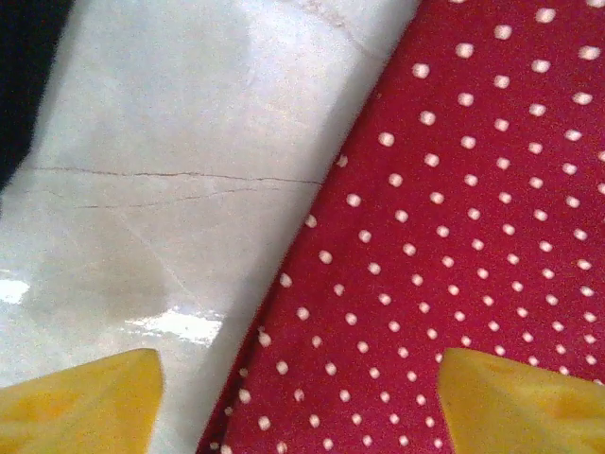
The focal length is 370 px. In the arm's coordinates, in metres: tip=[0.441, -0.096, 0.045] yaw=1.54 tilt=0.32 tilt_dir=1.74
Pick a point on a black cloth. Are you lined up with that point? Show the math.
Black cloth: at (32, 24)
Where the gripper would land: (280, 326)
Offset right in the picture ≈ -0.044 m
Offset up in the picture ≈ 0.077 m
Picture right, in the arm's axes = (cos(yaw), sin(yaw)) = (cos(1.54), sin(1.54)) = (0.031, 1.000)
Picture up, in the arm's axes = (-sin(yaw), cos(yaw)) = (-1.000, 0.031)
Move = offset right * picture right + offset up * picture up = -0.044 * (0.031, 1.000) + 0.077 * (-1.000, 0.031) = (-0.078, -0.042) m
Goal = tip + move = (0.441, -0.096) + (-0.078, -0.042) = (0.363, -0.138) m
Distance to move = sqrt((-0.078)^2 + (-0.042)^2) = 0.089 m
Lined up (within 0.02 m)? 0.089 >= 0.02, so no
